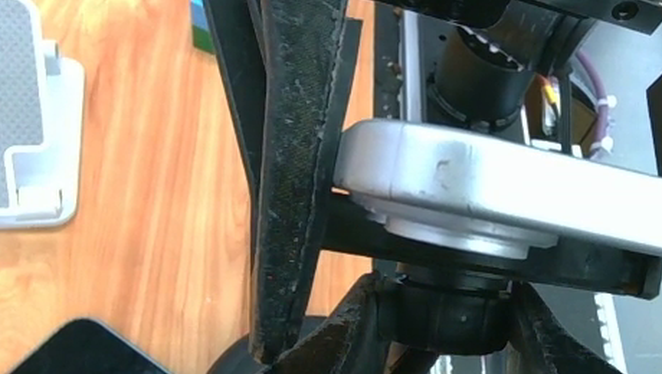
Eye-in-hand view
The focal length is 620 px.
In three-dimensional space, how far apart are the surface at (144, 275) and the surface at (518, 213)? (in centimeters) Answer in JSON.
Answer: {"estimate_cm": 30.9}
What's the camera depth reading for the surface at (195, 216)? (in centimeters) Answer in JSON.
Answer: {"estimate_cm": 36.3}
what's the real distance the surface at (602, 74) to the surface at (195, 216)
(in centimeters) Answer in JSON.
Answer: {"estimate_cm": 33.1}
